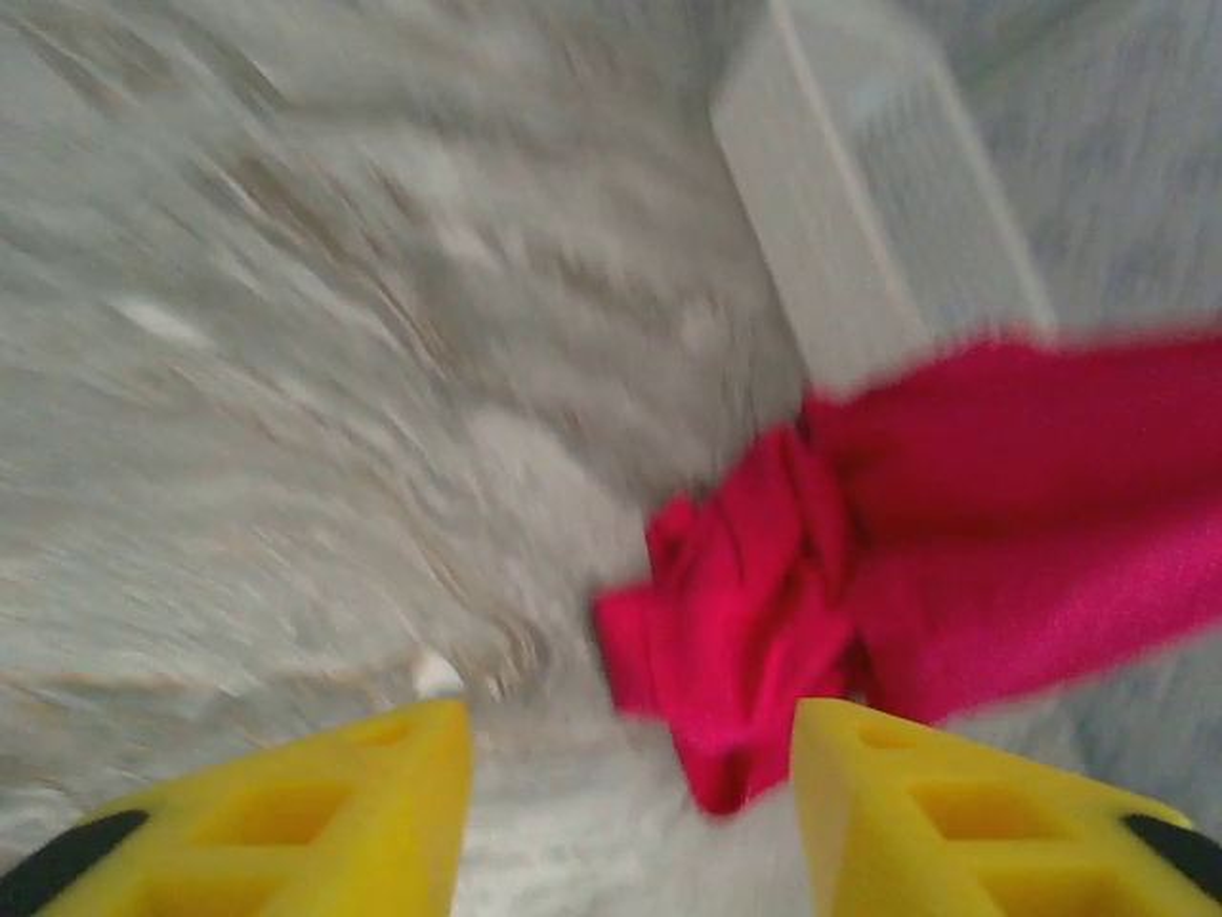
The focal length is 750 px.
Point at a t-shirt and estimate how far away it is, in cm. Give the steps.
Pixel: (802, 595)
Edges: (868, 390), (989, 704)
Apparent size = sqrt((989 - 868)**2 + (704 - 390)**2) = 337 px
Actual size ~ 17.7 cm
Distance from the camera = focal length * actual size / apparent size = 750 * 17.7 / 337 = 39.4 cm
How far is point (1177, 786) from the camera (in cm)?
65.2
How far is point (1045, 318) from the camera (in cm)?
62.9
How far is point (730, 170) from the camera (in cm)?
57.4
